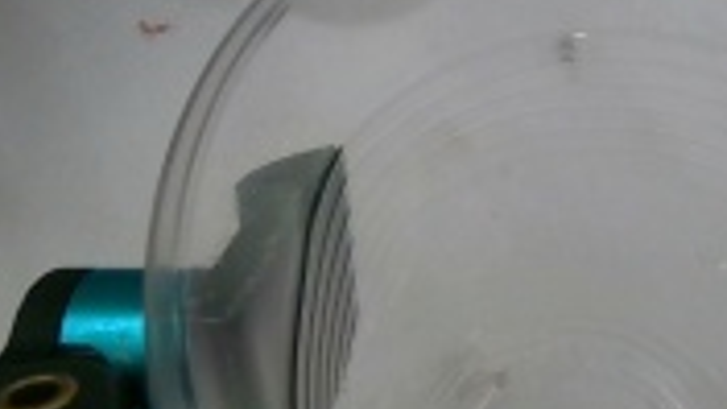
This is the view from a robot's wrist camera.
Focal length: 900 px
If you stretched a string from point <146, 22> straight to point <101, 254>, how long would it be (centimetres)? 8.8 centimetres
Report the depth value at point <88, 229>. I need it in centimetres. 26.9 centimetres
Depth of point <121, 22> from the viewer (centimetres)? 31.3 centimetres
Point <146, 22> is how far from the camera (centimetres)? 31.2 centimetres
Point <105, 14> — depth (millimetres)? 317 millimetres
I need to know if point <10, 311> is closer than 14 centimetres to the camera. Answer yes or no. No
